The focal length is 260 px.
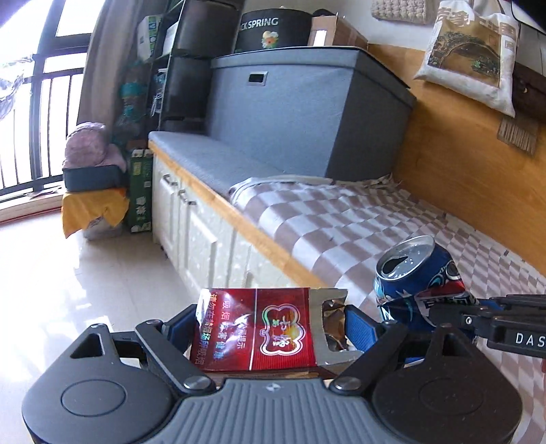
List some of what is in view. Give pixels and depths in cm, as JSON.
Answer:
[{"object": "crumpled red cigarette pack", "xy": [256, 330], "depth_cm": 11.6}, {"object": "brown-and-white checked cloth", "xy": [341, 221], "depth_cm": 42.8}, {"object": "pale glossy tiled floor", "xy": [68, 279], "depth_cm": 82.9}, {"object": "grey fabric storage box", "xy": [300, 112], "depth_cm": 58.3}]

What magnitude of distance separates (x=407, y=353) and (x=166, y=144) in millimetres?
886

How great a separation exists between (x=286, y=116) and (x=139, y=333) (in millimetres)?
672

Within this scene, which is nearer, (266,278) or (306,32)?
(266,278)

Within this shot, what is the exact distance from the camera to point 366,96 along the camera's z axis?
502 millimetres

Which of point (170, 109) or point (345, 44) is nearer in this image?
point (345, 44)

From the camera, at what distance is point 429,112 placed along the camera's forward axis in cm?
61.8

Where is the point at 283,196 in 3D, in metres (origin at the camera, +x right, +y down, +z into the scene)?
(0.017, -0.089, 0.430)

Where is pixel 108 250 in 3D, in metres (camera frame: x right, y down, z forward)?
(-0.801, 0.007, 1.055)

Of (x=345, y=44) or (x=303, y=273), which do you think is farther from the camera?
(x=345, y=44)

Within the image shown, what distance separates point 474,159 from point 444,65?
0.294 m

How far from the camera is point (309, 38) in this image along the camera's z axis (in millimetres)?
661

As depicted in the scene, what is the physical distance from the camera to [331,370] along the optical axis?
10.1 centimetres

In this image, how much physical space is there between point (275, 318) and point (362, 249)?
0.268 m

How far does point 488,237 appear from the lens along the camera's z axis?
0.561 meters

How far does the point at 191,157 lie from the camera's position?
0.642 metres

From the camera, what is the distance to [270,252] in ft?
1.334

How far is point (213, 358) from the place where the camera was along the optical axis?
0.104 metres
